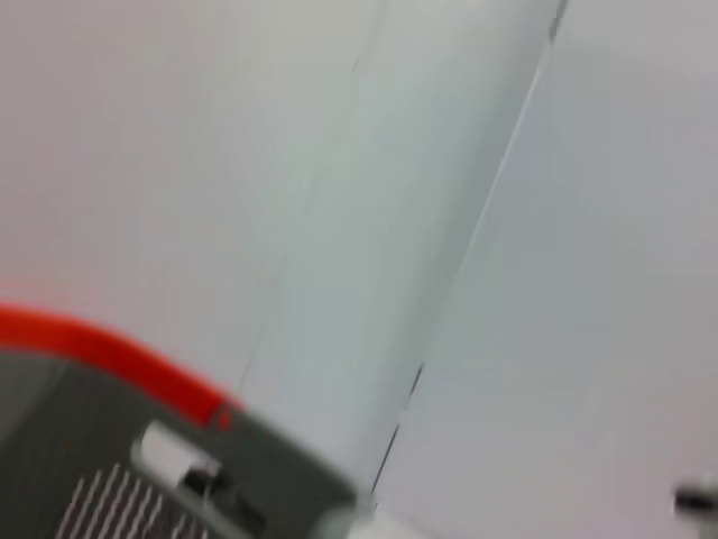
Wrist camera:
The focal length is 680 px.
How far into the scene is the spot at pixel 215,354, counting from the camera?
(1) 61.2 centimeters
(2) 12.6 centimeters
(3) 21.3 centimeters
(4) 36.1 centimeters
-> 1
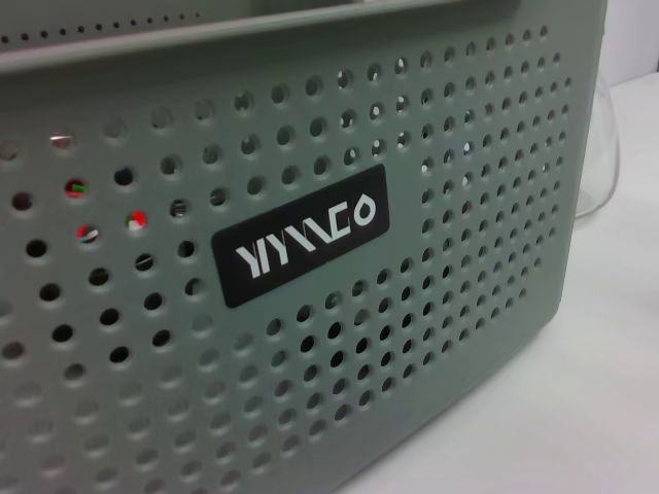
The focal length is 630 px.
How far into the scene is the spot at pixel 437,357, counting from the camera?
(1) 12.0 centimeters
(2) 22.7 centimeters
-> 2
